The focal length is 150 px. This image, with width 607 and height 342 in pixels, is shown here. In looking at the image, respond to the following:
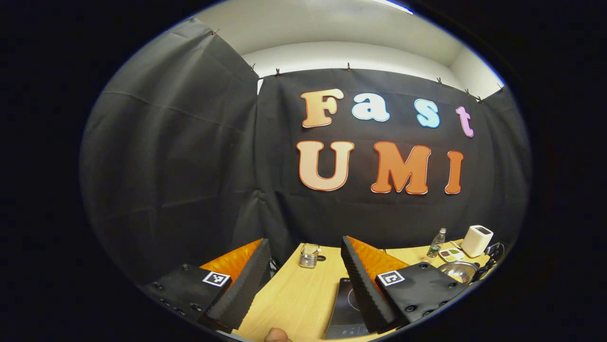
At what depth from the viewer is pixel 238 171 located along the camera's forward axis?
72.3cm

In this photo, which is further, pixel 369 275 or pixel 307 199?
pixel 307 199

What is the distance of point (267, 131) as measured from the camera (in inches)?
35.91

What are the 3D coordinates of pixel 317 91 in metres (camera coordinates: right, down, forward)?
(0.096, -0.619, 0.868)

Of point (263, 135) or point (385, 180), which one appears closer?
point (385, 180)

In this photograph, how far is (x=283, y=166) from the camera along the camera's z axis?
92.5 cm

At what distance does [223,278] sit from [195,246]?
0.574 meters

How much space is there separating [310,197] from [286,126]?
0.528 metres

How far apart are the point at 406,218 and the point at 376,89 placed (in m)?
0.933

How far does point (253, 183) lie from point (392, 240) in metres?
0.923

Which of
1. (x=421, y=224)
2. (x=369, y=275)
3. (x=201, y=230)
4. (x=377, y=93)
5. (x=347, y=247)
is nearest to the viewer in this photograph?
(x=369, y=275)

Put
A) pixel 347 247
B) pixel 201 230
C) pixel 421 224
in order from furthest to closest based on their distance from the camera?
pixel 421 224
pixel 201 230
pixel 347 247

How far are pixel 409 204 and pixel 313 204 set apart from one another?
0.567m

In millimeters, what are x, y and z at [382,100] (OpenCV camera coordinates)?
(495, -516, 751)

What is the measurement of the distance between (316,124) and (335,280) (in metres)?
0.908

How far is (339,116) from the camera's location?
32.50 inches

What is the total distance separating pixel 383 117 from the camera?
75.1cm

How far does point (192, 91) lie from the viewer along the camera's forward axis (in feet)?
1.293

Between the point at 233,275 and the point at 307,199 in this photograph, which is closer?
the point at 233,275

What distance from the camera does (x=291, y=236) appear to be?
0.940m

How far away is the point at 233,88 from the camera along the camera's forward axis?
2.092 ft

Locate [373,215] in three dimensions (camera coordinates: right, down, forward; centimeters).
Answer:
(39.6, 26.6, 75.4)

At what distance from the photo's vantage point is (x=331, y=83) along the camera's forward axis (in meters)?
0.846
